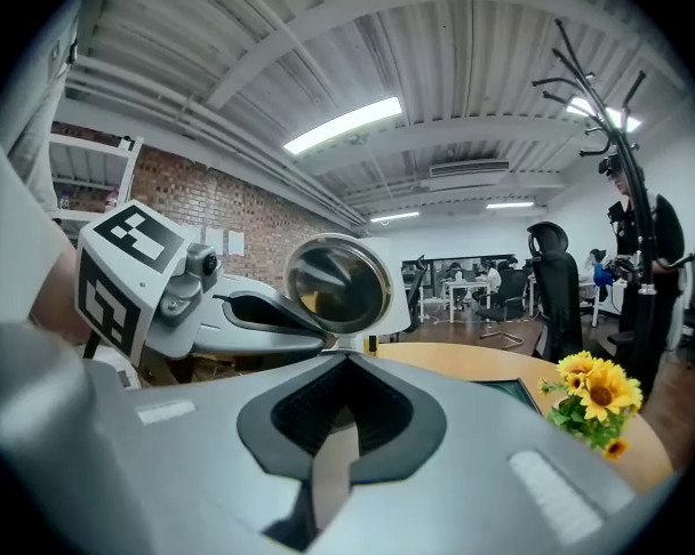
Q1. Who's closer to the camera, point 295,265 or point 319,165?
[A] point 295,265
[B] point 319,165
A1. A

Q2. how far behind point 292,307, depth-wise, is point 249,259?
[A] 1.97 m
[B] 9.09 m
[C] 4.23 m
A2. A

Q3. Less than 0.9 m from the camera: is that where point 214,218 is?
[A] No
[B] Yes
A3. A

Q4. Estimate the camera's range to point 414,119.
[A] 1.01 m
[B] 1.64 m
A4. B

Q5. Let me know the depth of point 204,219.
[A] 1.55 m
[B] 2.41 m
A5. A

